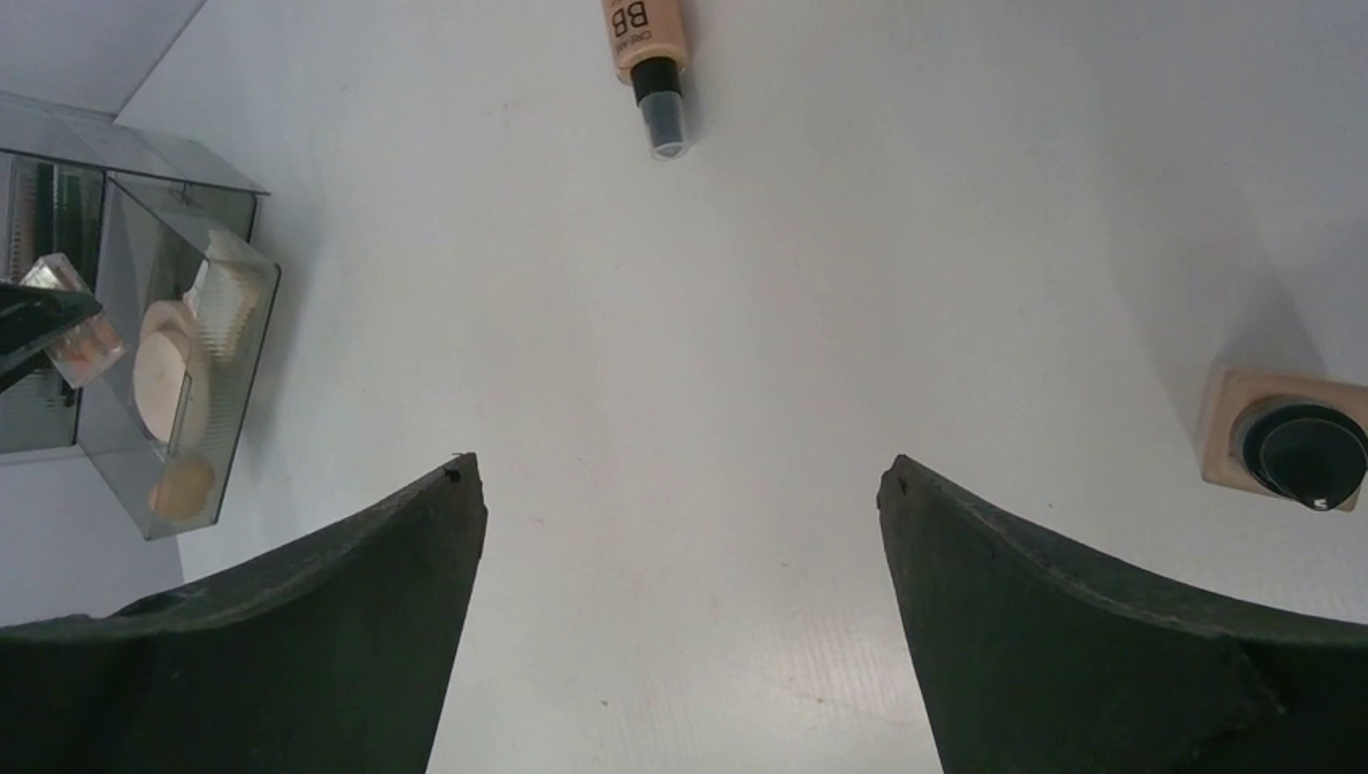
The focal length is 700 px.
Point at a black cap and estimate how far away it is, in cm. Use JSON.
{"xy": [1304, 450], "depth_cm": 15.2}
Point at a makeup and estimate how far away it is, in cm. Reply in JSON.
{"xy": [647, 39], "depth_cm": 31.9}
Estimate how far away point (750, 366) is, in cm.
33.5
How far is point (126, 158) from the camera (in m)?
0.527
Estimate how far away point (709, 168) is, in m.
0.341
